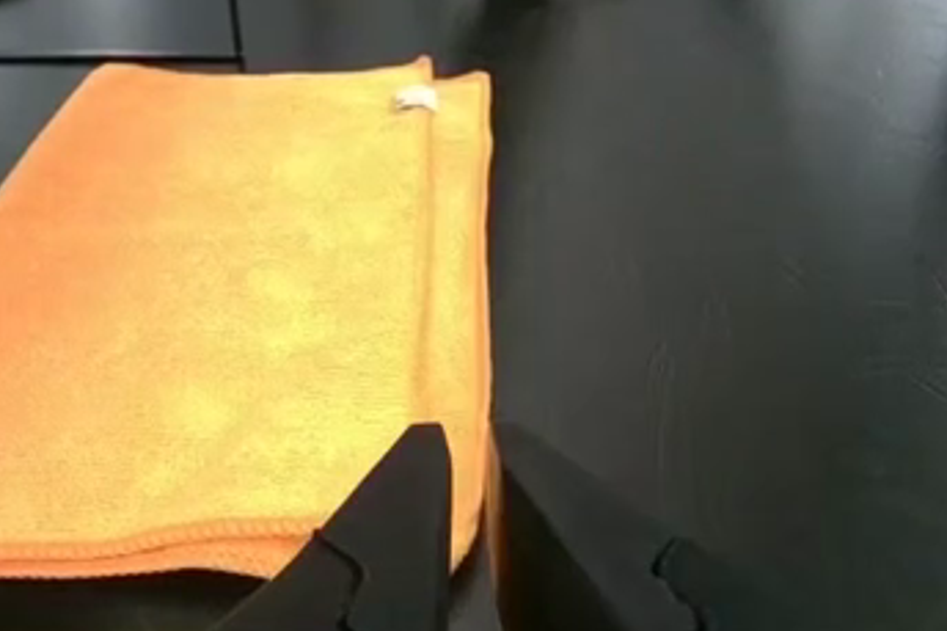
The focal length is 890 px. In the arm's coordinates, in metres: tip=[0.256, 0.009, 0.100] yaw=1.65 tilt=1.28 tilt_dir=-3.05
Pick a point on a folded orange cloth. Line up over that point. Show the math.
Folded orange cloth: at (163, 334)
Where the gripper would land: below the picture
Error right in the picture ≈ -0.089 m
Error up in the picture ≈ 0.157 m
Picture right, in the arm's axes = (cos(yaw), sin(yaw)) = (cos(1.65), sin(1.65)) = (-0.079, 0.997)
Picture up, in the arm's axes = (-sin(yaw), cos(yaw)) = (-0.997, -0.079)
Move = error right · picture right + error up · picture up = -0.089 · (-0.079, 0.997) + 0.157 · (-0.997, -0.079) = (-0.149, -0.101) m
New position = tip + move = (0.256, 0.009) + (-0.149, -0.101) = (0.107, -0.092) m
Distance to move = √((-0.149)² + (-0.101)²) = 0.180 m
Lined up already (within 0.02 m)? 0.180 ≥ 0.02, so no
